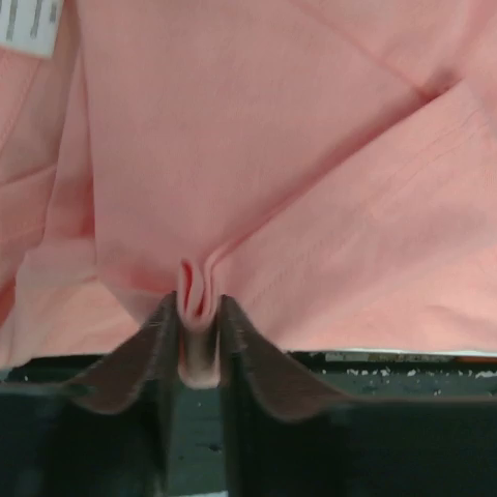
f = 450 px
Where is the salmon-pink t-shirt @ (294, 135) left-right relative to the gripper fingers, and how far? 1.5 inches to the right
How much approach distance remains between the fingertips and the salmon-pink t-shirt @ (294, 135)? 2.6 inches
